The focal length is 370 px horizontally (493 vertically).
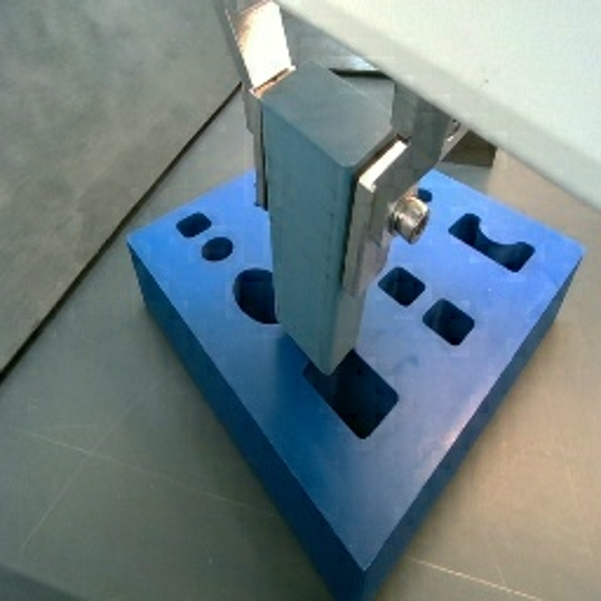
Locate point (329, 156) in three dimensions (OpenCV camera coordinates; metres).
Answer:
(0.011, -0.033, 0.109)

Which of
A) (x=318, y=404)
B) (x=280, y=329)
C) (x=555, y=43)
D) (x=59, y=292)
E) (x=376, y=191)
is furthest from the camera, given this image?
(x=59, y=292)

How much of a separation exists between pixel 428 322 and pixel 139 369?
0.646 ft

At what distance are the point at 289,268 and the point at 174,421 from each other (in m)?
0.127

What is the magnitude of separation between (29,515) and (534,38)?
0.264 metres

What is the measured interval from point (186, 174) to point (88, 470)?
28.8cm

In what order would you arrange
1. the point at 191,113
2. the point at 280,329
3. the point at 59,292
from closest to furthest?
the point at 280,329, the point at 59,292, the point at 191,113

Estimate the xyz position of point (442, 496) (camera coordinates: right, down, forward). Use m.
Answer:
(0.082, 0.080, 0.202)

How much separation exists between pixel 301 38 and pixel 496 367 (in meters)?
0.594

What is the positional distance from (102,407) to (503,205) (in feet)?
1.014

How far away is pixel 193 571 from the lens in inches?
7.21

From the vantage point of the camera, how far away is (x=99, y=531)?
0.196 meters

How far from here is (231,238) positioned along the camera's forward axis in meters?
0.262

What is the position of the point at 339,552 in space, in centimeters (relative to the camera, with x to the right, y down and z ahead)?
(1.8, 7.6, 14.7)

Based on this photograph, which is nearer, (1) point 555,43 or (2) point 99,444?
(1) point 555,43

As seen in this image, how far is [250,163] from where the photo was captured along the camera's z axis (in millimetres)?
448

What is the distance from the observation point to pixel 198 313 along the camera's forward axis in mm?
219

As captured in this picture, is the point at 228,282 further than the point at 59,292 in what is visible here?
No

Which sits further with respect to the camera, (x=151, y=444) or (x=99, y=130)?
(x=99, y=130)

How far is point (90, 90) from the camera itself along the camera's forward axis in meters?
0.381

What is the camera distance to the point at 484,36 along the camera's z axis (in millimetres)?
66

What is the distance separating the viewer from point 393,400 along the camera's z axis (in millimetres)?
185

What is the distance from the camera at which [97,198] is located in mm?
352
